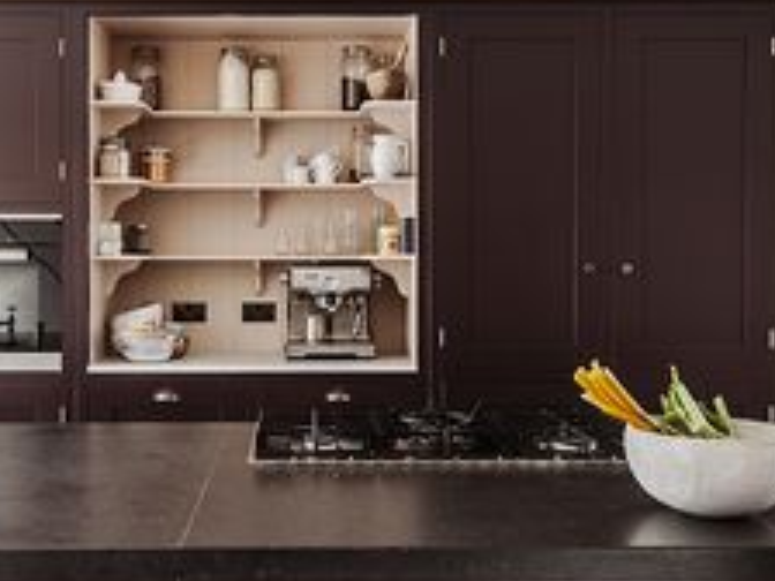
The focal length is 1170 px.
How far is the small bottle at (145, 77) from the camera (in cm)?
465.6
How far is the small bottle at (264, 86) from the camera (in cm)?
455.5
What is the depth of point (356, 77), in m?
4.57
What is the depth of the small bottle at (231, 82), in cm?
455.5
